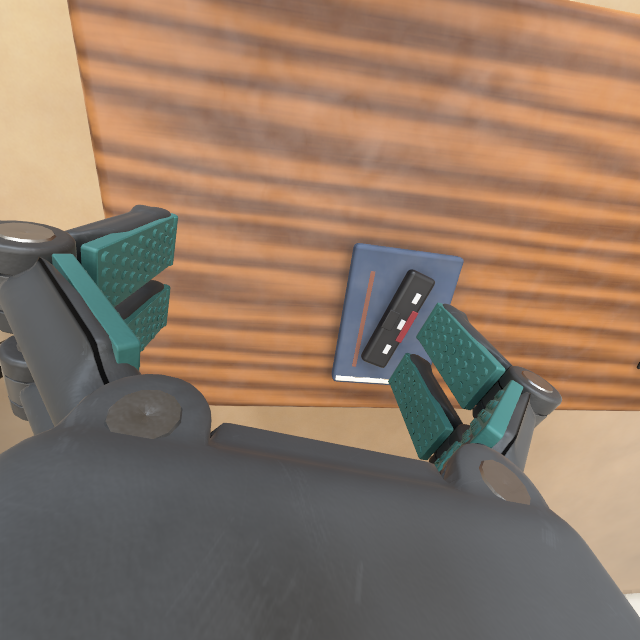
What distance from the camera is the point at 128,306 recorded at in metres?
0.098

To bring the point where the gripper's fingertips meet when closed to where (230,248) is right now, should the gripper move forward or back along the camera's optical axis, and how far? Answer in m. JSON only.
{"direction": "forward", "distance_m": 0.332}

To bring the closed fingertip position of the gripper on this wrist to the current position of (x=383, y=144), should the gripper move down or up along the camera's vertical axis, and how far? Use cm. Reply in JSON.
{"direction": "up", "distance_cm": 26.1}

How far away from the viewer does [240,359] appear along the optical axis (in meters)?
0.535

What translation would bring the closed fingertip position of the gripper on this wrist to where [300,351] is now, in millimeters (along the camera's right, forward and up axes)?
(-29, 411, -63)

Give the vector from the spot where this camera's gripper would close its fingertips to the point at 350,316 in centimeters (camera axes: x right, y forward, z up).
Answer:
(6.1, 36.4, 0.3)

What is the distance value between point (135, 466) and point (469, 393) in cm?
9.9

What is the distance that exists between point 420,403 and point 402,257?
1.246 feet

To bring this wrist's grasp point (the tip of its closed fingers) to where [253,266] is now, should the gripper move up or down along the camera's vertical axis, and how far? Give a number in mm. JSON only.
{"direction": "up", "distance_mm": 86}

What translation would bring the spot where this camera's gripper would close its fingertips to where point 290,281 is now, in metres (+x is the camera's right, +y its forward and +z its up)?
(-0.043, 0.360, 0.063)

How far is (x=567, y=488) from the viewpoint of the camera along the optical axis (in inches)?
57.44

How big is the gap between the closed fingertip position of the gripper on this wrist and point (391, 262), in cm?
37.0

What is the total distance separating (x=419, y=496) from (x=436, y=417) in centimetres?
8.0

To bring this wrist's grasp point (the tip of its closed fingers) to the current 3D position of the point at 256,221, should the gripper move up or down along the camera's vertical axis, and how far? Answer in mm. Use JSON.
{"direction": "up", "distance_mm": 153}

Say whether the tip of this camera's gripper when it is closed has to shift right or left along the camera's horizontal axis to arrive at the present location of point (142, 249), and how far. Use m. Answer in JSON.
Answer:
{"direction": "left", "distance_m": 0.046}

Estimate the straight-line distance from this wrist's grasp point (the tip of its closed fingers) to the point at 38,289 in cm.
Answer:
8.8

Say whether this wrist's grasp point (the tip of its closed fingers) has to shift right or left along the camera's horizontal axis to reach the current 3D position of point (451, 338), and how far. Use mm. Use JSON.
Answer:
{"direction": "right", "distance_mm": 60}

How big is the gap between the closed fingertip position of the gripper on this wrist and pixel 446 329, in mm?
62

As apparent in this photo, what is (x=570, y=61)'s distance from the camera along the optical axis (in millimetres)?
409

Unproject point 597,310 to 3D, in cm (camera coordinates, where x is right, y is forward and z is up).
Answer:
(55.6, 56.7, 1.9)
